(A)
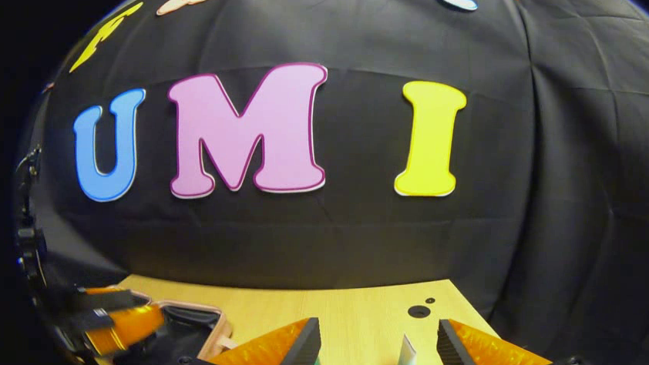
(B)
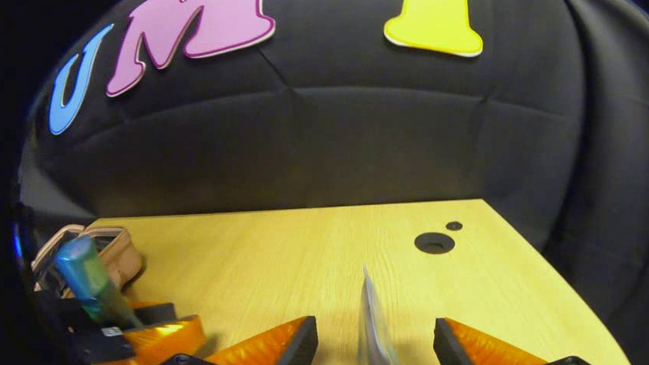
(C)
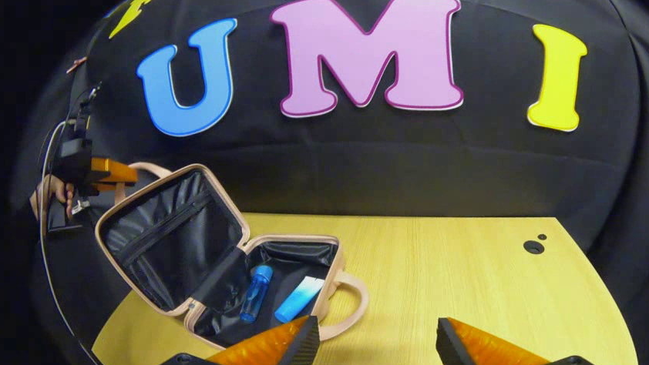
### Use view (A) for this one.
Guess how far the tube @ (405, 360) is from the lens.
The tube @ (405, 360) lies at roughly 25.9 cm from the camera.

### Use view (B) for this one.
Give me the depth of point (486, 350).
Point (486, 350) appears at a camera distance of 7.0 cm.

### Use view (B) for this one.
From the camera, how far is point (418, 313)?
The z-distance from the camera to point (418, 313) is 19.1 cm.

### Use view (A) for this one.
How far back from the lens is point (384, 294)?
Along the camera's viewing axis, point (384, 294) is 59.0 cm out.

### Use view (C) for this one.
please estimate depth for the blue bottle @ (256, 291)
The estimated depth of the blue bottle @ (256, 291) from the camera is 43.6 cm.

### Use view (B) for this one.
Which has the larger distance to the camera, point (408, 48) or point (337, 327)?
Between point (408, 48) and point (337, 327), the greater distance from the camera belongs to point (408, 48).

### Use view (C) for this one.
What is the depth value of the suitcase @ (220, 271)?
The suitcase @ (220, 271) sits 43.7 cm from the camera.

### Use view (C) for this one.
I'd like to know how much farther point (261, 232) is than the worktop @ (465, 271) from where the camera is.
From the camera, point (261, 232) is more distant than the worktop @ (465, 271) by 27.6 cm.

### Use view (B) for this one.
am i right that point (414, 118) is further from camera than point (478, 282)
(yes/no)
Yes

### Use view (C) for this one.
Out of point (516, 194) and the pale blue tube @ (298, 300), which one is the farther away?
Between point (516, 194) and the pale blue tube @ (298, 300), the object deeper in the scene is point (516, 194).

